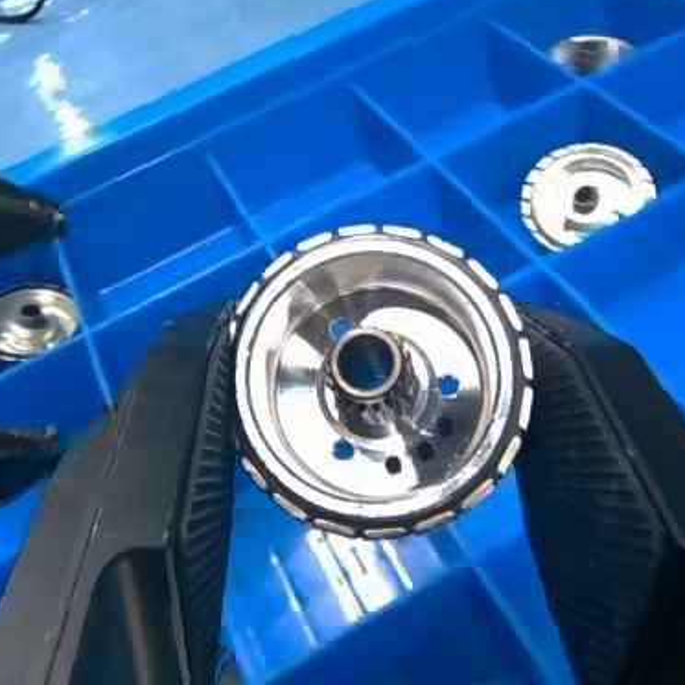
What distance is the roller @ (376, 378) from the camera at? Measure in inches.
3.6 in

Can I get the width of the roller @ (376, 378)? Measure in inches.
1.4 in

